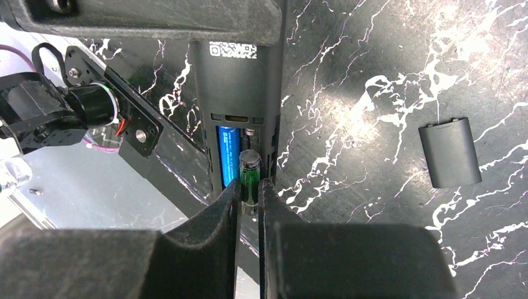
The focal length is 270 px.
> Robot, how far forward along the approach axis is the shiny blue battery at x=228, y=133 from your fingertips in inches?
0.3 inches
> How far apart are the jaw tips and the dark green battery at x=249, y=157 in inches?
0.9 inches
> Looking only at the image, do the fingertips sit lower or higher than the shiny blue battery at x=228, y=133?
lower
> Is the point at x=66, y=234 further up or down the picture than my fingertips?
down
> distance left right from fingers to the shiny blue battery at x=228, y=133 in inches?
left 0.4 inches
